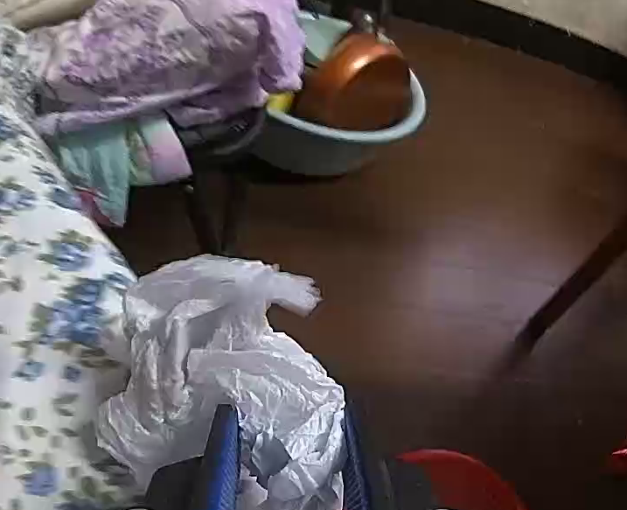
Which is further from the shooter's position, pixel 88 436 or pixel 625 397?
pixel 625 397

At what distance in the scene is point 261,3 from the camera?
0.420 metres

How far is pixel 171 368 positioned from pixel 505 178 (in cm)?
107.1

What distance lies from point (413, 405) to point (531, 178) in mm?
636

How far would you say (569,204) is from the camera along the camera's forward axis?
1084mm

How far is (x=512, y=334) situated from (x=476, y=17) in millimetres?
1006

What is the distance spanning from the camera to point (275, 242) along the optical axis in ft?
2.761

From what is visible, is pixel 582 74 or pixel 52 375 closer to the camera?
pixel 52 375

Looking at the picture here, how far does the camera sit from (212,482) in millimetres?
82

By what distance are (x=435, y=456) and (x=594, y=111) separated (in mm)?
1308

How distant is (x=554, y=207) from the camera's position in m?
1.063

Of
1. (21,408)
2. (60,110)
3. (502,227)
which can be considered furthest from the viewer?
(502,227)

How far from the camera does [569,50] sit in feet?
4.749

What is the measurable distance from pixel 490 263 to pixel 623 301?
1.045ft

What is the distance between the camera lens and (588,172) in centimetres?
118.4

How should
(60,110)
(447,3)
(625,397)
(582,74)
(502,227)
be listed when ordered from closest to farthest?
(60,110)
(625,397)
(502,227)
(447,3)
(582,74)

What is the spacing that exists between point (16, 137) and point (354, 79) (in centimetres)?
67.5

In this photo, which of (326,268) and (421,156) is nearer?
(326,268)

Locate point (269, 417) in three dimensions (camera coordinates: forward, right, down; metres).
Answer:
(0.113, -0.009, 0.035)

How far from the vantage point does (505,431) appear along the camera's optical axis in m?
0.724

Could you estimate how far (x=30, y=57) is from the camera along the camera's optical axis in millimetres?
411

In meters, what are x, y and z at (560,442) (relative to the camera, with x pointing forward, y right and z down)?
(0.731, 0.382, 0.282)

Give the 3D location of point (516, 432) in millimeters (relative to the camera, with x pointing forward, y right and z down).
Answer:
(726, 302, 258)
